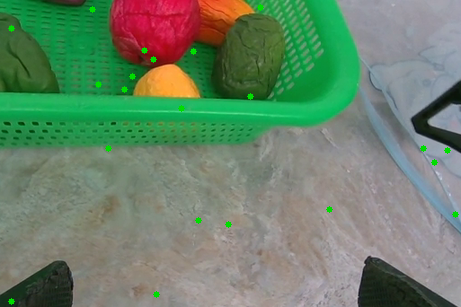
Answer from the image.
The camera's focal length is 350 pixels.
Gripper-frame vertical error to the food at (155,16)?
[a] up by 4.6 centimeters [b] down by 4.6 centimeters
a
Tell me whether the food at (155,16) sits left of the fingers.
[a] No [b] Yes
b
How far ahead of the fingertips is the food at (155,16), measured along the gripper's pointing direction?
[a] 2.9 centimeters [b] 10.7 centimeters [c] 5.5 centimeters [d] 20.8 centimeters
d
